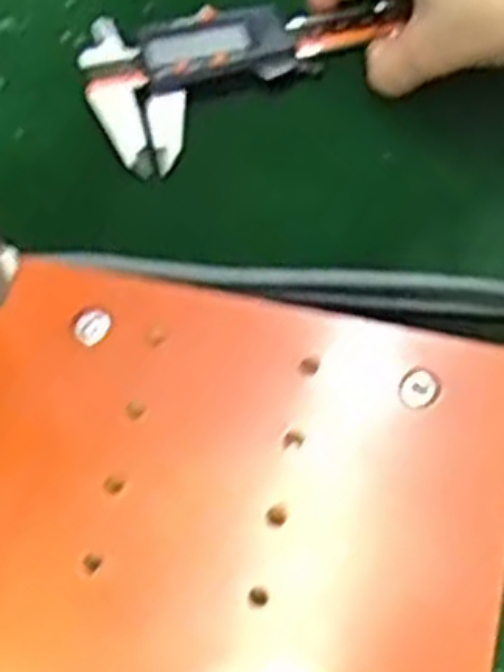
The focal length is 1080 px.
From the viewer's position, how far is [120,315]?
28.0cm

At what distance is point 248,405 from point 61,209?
0.600 feet

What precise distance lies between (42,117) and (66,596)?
0.799ft

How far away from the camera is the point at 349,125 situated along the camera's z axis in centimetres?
44.1

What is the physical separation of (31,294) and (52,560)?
0.229ft

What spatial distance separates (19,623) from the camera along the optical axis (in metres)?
0.25

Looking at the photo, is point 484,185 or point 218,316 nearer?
point 218,316

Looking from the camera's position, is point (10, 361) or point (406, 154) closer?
point (10, 361)

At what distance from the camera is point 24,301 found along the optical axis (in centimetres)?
28.1

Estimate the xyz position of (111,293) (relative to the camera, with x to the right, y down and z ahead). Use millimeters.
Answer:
(-36, -10, 283)

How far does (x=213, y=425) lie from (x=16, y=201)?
193 millimetres

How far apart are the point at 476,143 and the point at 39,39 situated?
0.597 feet

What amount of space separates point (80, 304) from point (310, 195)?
0.544 feet

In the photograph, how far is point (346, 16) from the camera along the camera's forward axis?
17.97 inches

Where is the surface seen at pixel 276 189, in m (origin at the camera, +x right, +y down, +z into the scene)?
(0.010, -0.056, 0.428)

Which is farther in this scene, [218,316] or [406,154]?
[406,154]

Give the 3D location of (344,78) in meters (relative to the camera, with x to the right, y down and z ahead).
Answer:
(0.037, -0.101, 0.445)

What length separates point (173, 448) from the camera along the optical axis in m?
0.27

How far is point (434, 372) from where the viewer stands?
0.884 ft

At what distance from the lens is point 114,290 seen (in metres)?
0.28

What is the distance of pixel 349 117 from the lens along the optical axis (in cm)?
44.1
